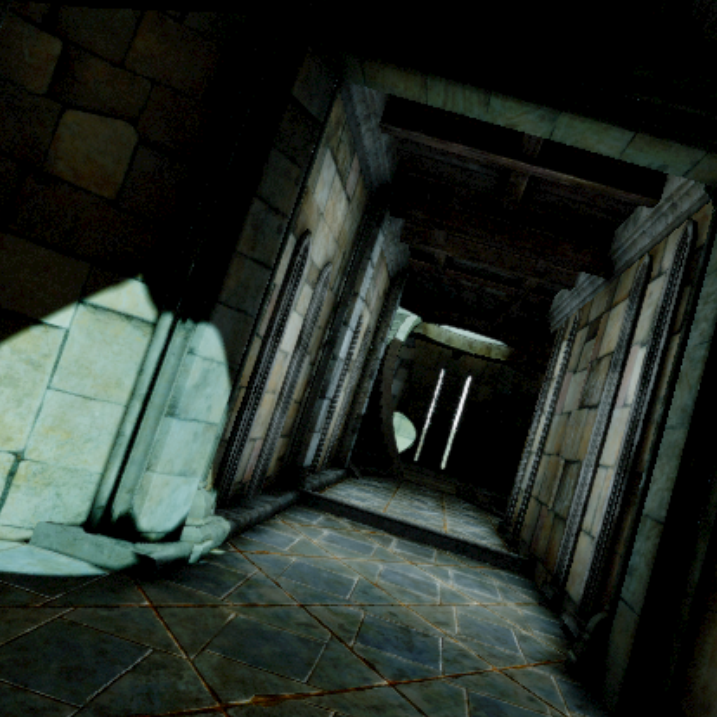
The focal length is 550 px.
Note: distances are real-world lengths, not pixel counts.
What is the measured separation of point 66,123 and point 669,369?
4.41 m

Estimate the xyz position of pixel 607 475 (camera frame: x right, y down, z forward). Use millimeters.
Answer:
(2291, 1073, 4814)

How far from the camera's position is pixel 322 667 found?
2861 mm

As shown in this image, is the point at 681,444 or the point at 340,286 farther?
the point at 340,286

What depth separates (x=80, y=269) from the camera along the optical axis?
11.7 feet

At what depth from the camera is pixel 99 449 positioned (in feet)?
11.9

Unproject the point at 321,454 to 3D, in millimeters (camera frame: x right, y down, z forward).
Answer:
(-527, 1484, 8633)

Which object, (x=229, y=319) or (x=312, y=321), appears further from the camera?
(x=312, y=321)

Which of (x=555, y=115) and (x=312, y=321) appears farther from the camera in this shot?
(x=312, y=321)

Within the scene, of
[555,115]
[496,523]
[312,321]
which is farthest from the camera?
[496,523]

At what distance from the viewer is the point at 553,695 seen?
10.6ft

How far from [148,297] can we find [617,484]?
12.7ft

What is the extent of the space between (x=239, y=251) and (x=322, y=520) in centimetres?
361

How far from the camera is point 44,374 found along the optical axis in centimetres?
351

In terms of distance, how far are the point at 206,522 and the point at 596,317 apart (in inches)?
216

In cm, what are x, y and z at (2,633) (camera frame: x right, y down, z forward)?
(-146, 115, 249)

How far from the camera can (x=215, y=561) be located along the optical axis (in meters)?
4.02

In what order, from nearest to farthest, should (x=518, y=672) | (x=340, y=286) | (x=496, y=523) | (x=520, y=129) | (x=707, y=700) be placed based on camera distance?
(x=707, y=700) → (x=518, y=672) → (x=520, y=129) → (x=340, y=286) → (x=496, y=523)

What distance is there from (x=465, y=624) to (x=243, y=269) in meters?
3.04

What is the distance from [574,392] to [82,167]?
5920 mm

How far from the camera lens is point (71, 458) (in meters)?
3.57

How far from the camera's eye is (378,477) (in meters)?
12.0

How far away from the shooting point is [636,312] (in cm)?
526
